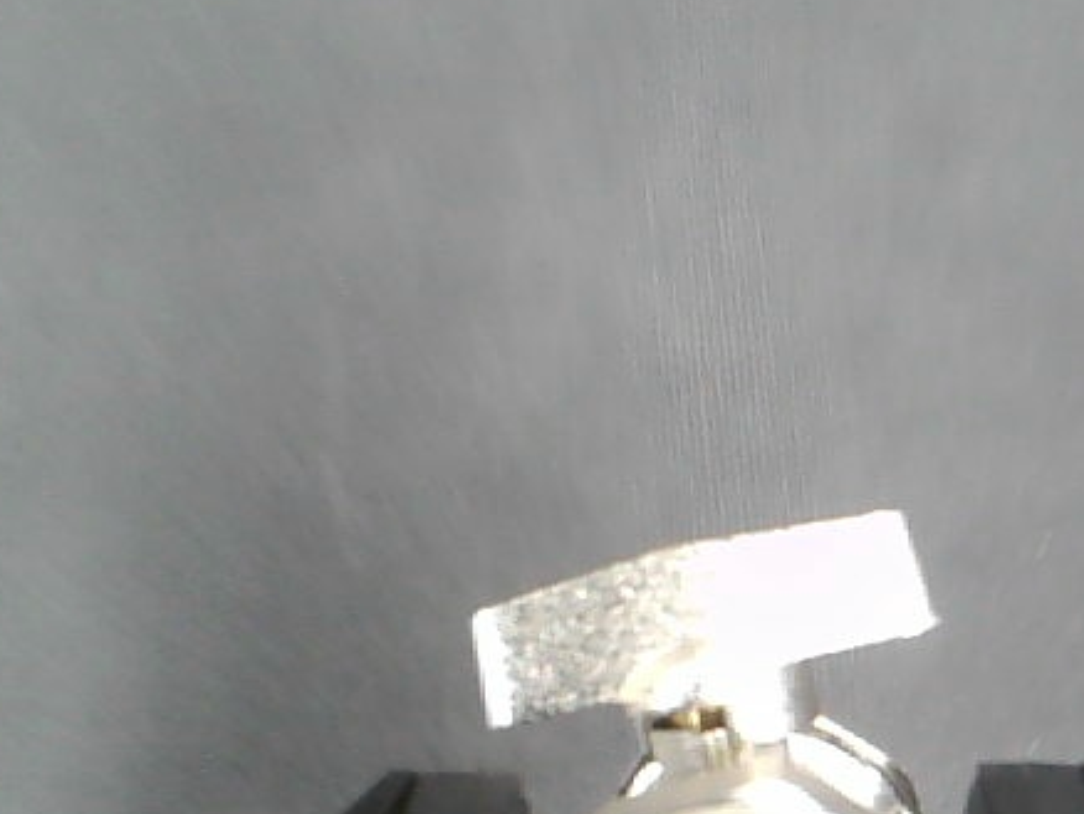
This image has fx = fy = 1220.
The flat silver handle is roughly 1.4 cm across.
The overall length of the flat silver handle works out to 4.2 cm.
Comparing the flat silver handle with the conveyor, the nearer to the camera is the flat silver handle.
